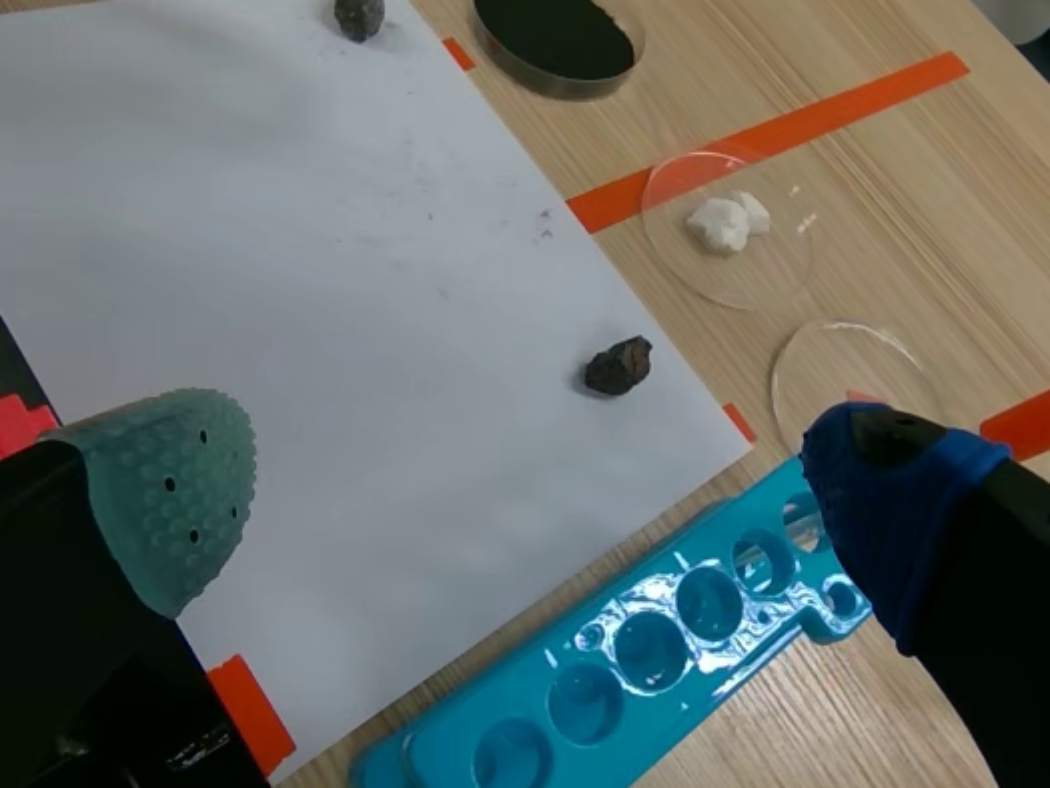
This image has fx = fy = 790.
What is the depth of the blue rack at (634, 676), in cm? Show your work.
True size ≈ 5.2 cm
Opposite edges: (565, 615), (662, 753)
Size in pixels = √((662 − 565)² + (753 − 615)²) = 169 px
Distance = focal length × true size ÷ size in pixels = 790 × 5.2 ÷ 169 = 24.3 cm
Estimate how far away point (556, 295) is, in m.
0.33
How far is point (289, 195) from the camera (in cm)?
31.1
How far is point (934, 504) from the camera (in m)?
0.09
